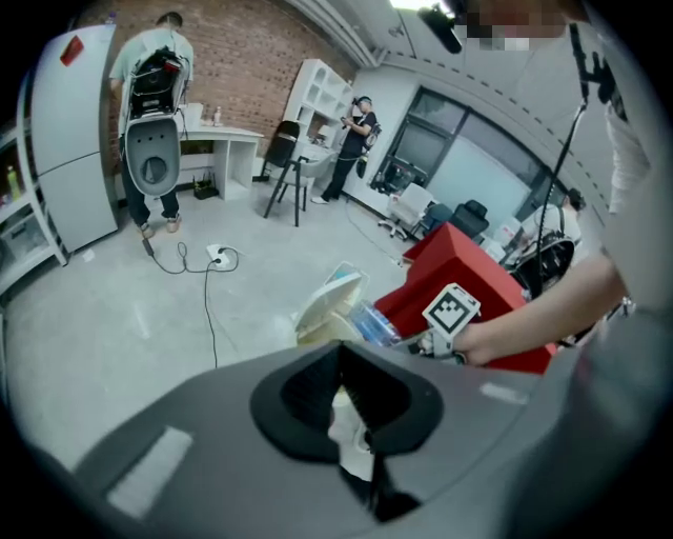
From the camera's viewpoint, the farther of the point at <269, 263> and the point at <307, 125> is the point at <307, 125>.
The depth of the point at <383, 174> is 286.3 centimetres.
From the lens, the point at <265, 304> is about 88.3 centimetres away.
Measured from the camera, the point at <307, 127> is 189.4 centimetres away.
